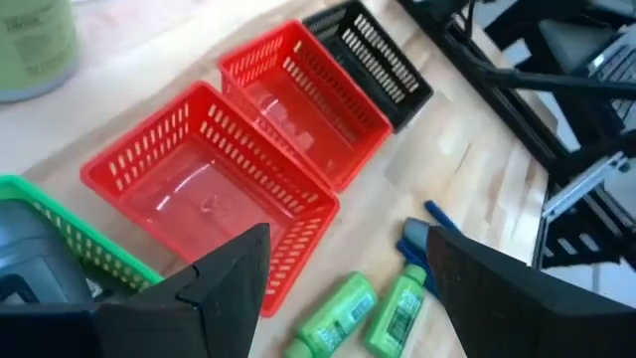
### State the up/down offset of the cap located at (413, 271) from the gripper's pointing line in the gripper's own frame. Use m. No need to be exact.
down 0.15

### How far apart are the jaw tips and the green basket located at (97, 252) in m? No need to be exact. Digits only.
0.17

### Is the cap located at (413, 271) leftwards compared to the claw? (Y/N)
N

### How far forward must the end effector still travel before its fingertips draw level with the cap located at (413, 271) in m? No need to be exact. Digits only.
0.19

